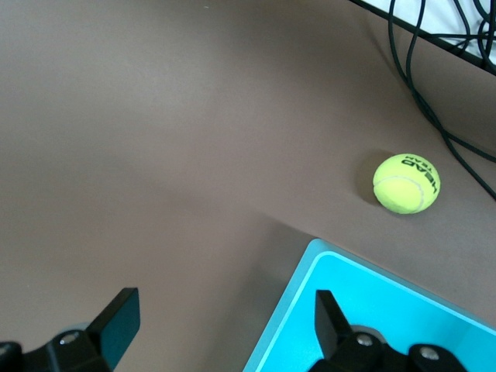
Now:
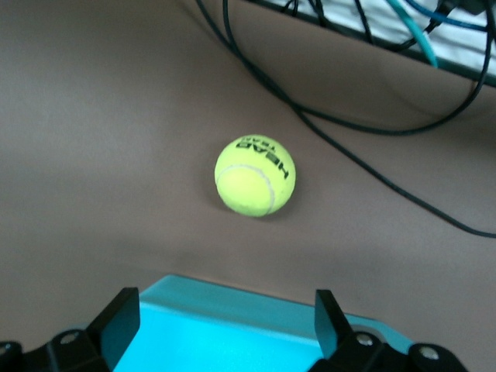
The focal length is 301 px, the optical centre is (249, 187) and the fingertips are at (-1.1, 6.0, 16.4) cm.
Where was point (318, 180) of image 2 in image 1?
[446, 195]
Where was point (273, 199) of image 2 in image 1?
[420, 205]
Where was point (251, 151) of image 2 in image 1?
[414, 169]
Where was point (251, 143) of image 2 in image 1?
[414, 163]
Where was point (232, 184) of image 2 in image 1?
[394, 189]
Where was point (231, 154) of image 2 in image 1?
[396, 167]
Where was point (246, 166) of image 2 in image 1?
[409, 179]
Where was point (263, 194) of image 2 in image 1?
[415, 201]
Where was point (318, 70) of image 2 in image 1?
[470, 106]
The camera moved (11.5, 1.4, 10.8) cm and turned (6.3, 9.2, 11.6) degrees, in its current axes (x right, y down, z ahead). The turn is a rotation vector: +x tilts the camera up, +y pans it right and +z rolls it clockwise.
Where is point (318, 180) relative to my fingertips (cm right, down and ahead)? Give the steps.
In image 1: (446, 195)
Lens distortion: small
Corrected for the turn = (446, 195) rotated by (-6.3, -9.2, -11.6) degrees = (385, 194)
Shift in x = 385 - 318 = 67 px
Pixels from centre = 385 - 249 = 136 px
Depth = (focal length · move right - pixels from centre · move ahead) / shift = (301 · 11.5 - 136 · 10.8) / 67 = (3461.5 - 1468.8) / 67 = 1992.7 / 67 = 29.7 cm
Right of the camera = (x - centre x) · depth / focal length = (318 - 249) · 29.7 / 301 = 6.8 cm
Down from the camera = (y - centre y) · depth / focal length = (180 - 187) · 29.7 / 301 = -0.7 cm
From the fingertips = (right, down, depth) - fingertips = (6.8, -0.7, 29.7) - (-1.1, 6.0, 16.4) = (7.9, -6.7, 13.3) cm
Between the fingers? no
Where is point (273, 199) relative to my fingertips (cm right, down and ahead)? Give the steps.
In image 1: (420, 205)
Lens distortion: small
Corrected for the turn = (420, 205) rotated by (-6.3, -9.2, -11.6) degrees = (365, 208)
Shift in x = 365 - 273 = 92 px
Pixels from centre = 365 - 249 = 116 px
Depth = (focal length · move right - pixels from centre · move ahead) / shift = (301 · 11.5 - 116 · 10.8) / 92 = (3461.5 - 1252.8) / 92 = 2208.7 / 92 = 24.0 cm
Right of the camera = (x - centre x) · depth / focal length = (273 - 249) · 24.0 / 301 = 1.9 cm
Down from the camera = (y - centre y) · depth / focal length = (199 - 187) · 24.0 / 301 = 1.0 cm
From the fingertips = (right, down, depth) - fingertips = (1.9, 1.0, 24.0) - (-1.1, 6.0, 16.4) = (3.0, -5.0, 7.6) cm
Between the fingers? no
